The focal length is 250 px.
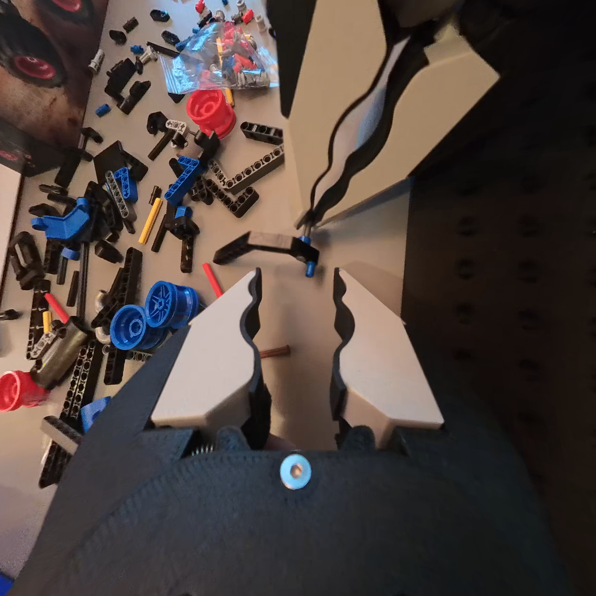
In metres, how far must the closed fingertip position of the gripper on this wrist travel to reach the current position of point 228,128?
0.138

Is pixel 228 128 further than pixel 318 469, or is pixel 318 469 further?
pixel 228 128

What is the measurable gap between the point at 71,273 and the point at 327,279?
0.231m

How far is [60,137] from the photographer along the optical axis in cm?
23.8

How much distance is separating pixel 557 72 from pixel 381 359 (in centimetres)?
16.9

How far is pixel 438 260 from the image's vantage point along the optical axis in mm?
125

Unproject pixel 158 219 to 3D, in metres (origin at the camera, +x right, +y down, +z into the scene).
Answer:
(-0.114, -0.065, 0.205)

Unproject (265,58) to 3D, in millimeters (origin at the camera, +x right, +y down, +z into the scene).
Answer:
(-26, -191, 200)

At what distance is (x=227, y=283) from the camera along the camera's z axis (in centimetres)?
17.7

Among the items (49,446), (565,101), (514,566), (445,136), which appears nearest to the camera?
(514,566)

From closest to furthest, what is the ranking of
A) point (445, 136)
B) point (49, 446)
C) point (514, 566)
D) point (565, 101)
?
1. point (514, 566)
2. point (445, 136)
3. point (565, 101)
4. point (49, 446)

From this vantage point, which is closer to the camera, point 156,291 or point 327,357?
point 327,357

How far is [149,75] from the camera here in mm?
238

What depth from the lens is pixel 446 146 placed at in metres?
0.101

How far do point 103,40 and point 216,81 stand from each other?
205 millimetres

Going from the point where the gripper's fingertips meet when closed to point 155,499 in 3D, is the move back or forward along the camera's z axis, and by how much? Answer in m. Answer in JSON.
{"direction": "back", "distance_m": 0.106}

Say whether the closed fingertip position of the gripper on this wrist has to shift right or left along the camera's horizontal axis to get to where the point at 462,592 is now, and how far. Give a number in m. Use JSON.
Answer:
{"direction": "right", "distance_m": 0.024}

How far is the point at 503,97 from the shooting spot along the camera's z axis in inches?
3.39

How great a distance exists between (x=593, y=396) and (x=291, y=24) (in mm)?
172

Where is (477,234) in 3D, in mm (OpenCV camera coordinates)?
(86, -31, 120)

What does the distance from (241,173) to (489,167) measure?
0.489 ft

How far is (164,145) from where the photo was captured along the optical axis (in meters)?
0.216

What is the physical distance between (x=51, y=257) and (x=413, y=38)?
300mm

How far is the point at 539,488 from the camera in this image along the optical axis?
0.323 ft

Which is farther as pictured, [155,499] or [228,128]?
[228,128]

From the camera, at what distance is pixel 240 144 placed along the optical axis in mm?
195

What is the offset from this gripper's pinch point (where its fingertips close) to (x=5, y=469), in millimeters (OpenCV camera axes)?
(-241, 156, 54)
